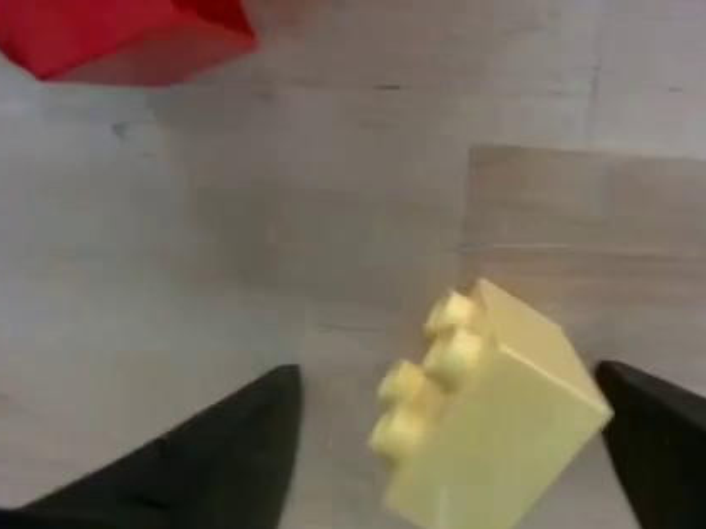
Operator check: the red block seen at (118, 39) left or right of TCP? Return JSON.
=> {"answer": "left"}
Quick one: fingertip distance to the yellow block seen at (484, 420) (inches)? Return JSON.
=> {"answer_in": 1.5}
